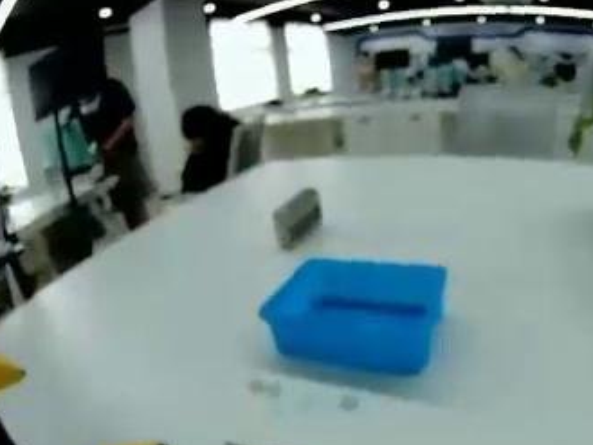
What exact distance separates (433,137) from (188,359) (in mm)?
2508

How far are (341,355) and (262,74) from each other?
5.833m

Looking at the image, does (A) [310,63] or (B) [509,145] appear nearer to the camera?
(B) [509,145]

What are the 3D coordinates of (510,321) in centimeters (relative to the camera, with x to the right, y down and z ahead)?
(22.2, 10.3, 34.5)

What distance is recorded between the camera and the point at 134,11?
3734 mm

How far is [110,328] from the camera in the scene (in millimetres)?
493

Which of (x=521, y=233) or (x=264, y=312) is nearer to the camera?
(x=264, y=312)

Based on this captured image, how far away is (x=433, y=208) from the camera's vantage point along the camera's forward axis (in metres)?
0.674

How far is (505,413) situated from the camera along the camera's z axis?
0.243 m

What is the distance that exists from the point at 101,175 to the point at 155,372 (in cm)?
229.4

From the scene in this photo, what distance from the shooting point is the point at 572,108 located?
1.301 m

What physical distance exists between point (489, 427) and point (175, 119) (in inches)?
167.47

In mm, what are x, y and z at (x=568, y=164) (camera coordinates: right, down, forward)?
(714, -178, 832)

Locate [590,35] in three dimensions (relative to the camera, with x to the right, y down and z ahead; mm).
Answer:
(3926, -2911, 3799)

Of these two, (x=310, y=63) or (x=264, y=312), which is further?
(x=310, y=63)

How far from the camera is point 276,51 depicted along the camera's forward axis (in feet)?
18.354

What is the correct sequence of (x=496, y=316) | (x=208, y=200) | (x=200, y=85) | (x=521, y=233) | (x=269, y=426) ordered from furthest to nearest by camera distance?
(x=200, y=85), (x=208, y=200), (x=521, y=233), (x=496, y=316), (x=269, y=426)

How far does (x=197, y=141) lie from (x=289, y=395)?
1.692 meters

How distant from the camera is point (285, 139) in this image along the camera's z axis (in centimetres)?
378.8

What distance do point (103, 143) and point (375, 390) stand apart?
252.5 cm

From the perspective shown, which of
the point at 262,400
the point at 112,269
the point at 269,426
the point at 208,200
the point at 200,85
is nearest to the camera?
the point at 269,426

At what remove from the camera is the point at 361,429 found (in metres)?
0.269

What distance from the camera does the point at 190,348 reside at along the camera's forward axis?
16.54 inches
